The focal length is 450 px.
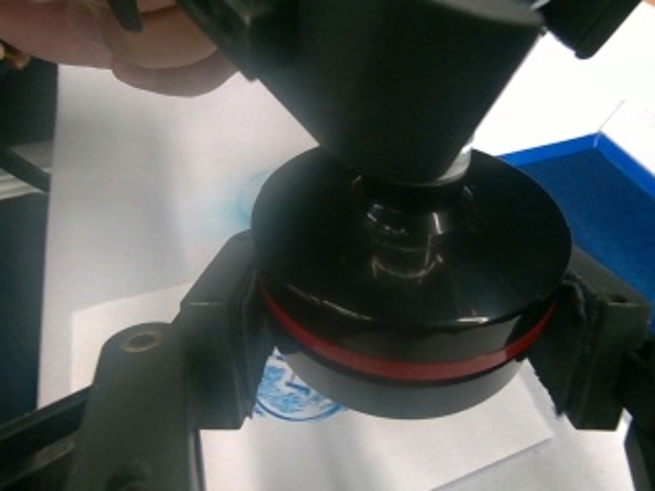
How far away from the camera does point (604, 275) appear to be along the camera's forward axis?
76mm

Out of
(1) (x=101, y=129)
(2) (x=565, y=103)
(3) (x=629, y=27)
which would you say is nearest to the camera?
(1) (x=101, y=129)

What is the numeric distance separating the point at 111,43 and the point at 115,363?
0.093 meters

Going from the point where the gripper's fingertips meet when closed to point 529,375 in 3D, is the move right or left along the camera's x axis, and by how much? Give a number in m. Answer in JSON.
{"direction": "right", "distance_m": 0.057}

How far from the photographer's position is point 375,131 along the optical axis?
0.139 ft

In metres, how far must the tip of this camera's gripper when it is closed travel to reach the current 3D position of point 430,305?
0.050

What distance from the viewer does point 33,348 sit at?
0.604ft

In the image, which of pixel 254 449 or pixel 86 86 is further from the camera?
pixel 86 86

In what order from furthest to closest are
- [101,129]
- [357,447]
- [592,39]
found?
[101,129], [357,447], [592,39]

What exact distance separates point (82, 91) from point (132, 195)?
105 mm

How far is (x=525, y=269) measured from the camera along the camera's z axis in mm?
67

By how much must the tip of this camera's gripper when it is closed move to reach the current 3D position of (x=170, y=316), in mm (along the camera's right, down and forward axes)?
(-76, 21, 64)

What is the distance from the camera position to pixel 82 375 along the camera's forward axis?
16.0 cm

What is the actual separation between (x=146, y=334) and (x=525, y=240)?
0.062 meters

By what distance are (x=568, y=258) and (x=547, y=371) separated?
0.026 meters

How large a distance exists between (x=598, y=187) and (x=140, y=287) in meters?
0.212

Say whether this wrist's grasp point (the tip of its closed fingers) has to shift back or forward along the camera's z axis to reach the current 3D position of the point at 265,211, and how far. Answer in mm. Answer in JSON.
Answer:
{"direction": "back", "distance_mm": 33}

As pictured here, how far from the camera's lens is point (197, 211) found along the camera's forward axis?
21.2 cm

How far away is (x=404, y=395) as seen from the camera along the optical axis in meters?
0.069

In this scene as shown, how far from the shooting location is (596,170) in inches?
8.37

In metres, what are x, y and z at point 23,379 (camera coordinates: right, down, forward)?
(-0.114, 0.051, 0.175)

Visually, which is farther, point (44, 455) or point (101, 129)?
point (101, 129)

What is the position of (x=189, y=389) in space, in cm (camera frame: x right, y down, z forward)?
(-1.9, 2.0, 6.2)

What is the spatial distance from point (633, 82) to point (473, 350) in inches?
13.16

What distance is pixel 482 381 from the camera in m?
0.069

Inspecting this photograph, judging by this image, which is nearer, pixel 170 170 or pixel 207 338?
pixel 207 338

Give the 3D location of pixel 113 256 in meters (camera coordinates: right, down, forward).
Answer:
(-0.091, 0.005, 0.195)
